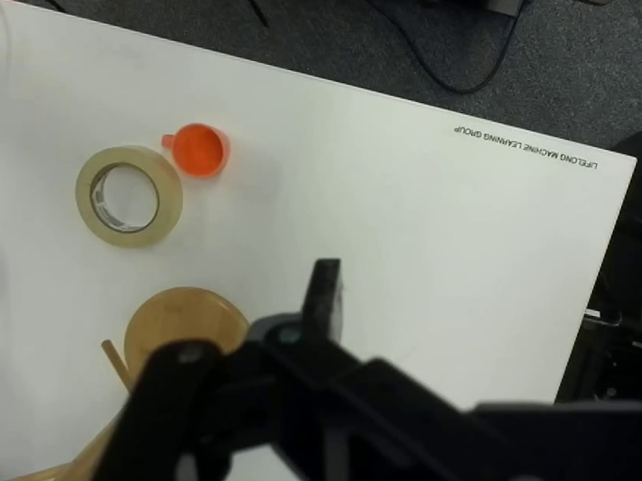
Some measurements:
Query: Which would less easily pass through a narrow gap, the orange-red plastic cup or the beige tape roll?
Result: The beige tape roll
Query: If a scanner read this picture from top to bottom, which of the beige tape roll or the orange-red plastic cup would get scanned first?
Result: The orange-red plastic cup
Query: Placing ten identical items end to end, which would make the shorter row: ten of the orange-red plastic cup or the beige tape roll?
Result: The orange-red plastic cup
